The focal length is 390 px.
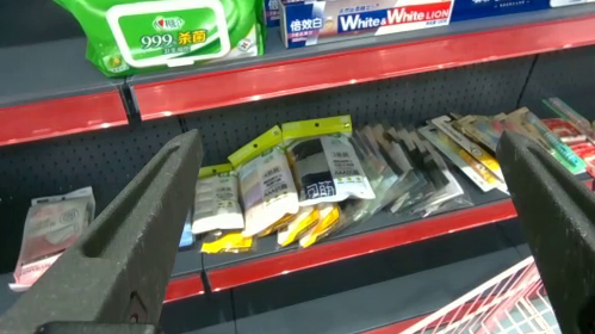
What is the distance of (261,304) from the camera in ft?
3.461

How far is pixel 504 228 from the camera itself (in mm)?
1134

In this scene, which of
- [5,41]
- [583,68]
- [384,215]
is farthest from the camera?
[583,68]

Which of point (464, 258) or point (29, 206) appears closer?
point (29, 206)

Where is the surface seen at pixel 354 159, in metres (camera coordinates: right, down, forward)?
(0.113, -0.014, 0.781)

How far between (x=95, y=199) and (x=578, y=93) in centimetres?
121.9

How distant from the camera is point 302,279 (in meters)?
1.082

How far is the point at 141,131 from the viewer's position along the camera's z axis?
0.828 metres

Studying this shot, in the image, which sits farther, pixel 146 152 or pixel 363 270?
pixel 363 270

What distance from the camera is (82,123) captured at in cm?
45.3

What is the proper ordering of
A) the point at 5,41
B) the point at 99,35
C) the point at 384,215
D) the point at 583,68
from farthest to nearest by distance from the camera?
the point at 583,68 > the point at 384,215 > the point at 5,41 > the point at 99,35

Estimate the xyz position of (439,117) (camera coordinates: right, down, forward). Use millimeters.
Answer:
(348, -121, 953)

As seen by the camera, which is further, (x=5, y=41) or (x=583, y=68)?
(x=583, y=68)

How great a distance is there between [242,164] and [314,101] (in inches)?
8.13

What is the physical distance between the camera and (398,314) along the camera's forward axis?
1.008 metres

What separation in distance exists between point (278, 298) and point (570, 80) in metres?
0.952

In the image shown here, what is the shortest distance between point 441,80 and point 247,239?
56.4cm

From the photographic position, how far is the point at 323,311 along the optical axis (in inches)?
40.51

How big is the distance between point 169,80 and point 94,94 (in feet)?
0.269

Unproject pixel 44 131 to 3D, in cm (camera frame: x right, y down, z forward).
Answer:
(-28.2, -3.9, 45.2)

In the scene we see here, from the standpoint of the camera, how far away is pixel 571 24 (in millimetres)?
512

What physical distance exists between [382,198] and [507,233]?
1.964 feet

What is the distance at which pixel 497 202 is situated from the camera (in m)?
0.765
